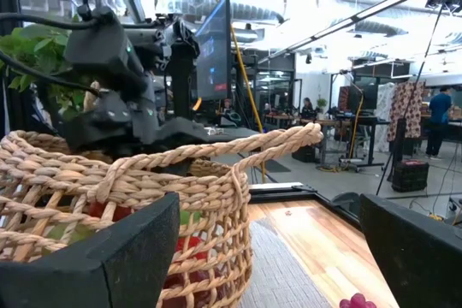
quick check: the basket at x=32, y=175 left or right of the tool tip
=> left
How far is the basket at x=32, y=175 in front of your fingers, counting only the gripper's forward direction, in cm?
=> about 8.9 centimeters
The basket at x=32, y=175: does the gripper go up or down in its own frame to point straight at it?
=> down
